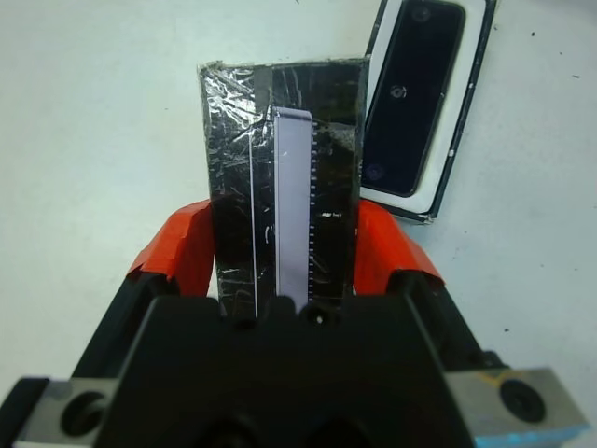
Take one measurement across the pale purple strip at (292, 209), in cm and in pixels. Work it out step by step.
Physical size ≈ 1.3 cm
Edges: (274, 209), (310, 209)
Size in the image = 310 - 274 = 36 px
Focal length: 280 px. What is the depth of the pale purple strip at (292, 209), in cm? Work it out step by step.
Depth = focal length · physical size / size in the image = 280 · 1.3 / 36 = 10.1 cm
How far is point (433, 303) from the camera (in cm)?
7.1
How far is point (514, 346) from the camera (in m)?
0.156
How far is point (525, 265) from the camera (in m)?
0.156
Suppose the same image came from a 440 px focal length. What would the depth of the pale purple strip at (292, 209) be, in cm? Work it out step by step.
Depth = focal length · physical size / size in the image = 440 · 1.3 / 36 = 15.9 cm
